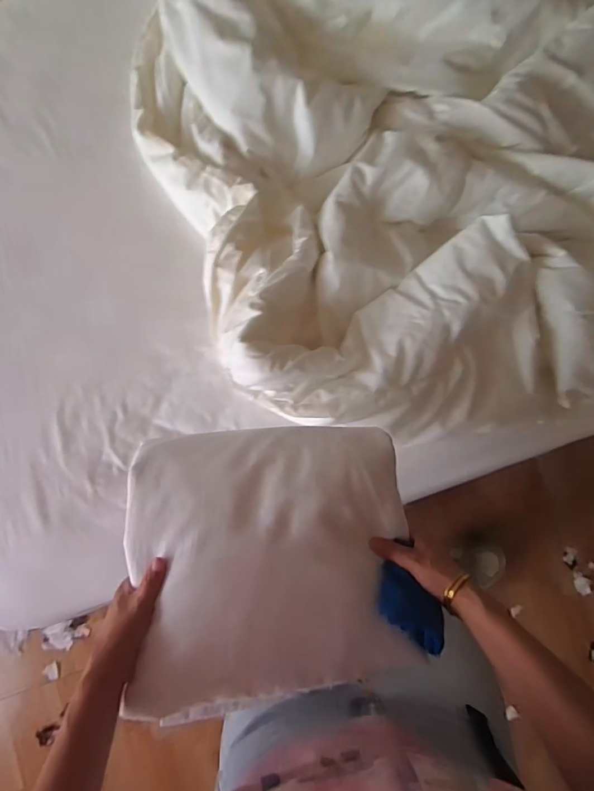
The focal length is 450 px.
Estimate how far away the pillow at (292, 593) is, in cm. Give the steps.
Edge pixels: (125, 533), (409, 533)
Real size ≈ 31.5 cm
Apparent size = 409 - 125 = 284 px
Distance from the camera = focal length · real size / apparent size = 450 · 31.5 / 284 = 49.9 cm
